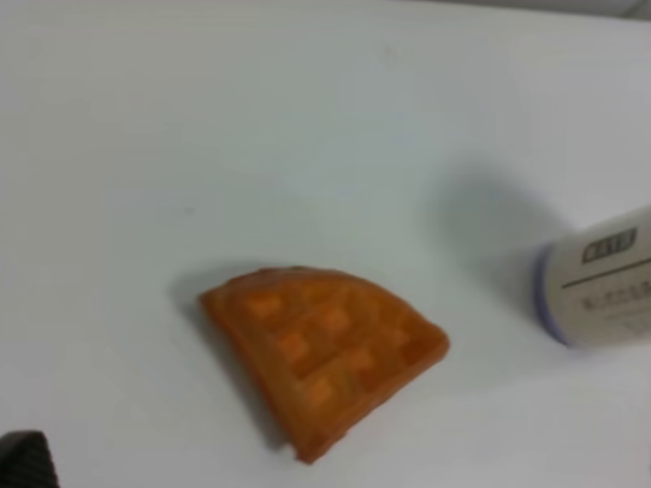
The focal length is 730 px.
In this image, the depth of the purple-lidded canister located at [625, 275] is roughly 31.9 cm.
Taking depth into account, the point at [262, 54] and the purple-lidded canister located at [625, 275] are 20.1 cm apart.
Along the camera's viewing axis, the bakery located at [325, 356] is 29.5 cm out.
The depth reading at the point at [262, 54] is 36.7 cm.
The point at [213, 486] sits 28.7 cm from the camera.
